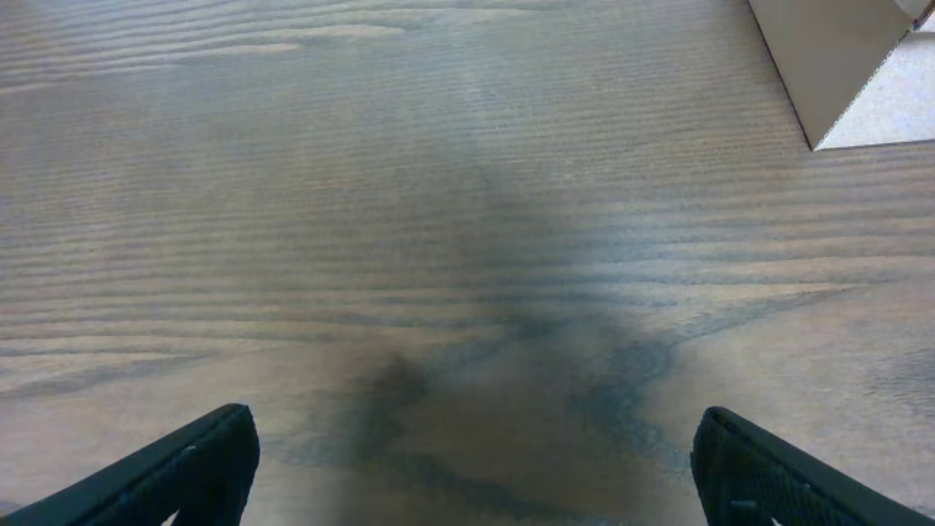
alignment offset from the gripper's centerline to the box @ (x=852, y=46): right: 142 millimeters; up: 68 millimeters
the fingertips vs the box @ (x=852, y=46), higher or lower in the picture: lower
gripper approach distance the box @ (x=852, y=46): 122 millimeters
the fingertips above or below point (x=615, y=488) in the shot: above
